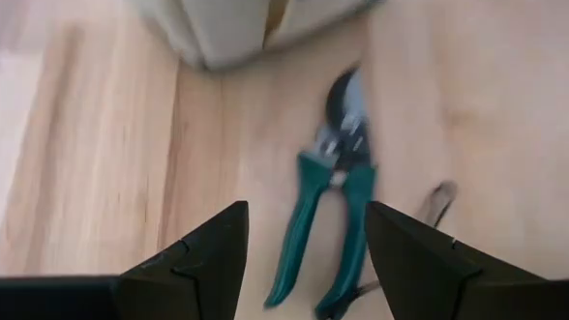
Operator: Report the point-to-point distance between point (284, 9) and point (342, 283). (in millimeters)
Robot: The distance is about 157 mm.
Operator: Give a pixel on the green-handled pruning shears, and its distance along the optical axis in millimeters.
Robot: (357, 209), 183 mm
Operator: Point (310, 210) is how far from the camera in millimeters?
Robot: The depth is 180 mm.
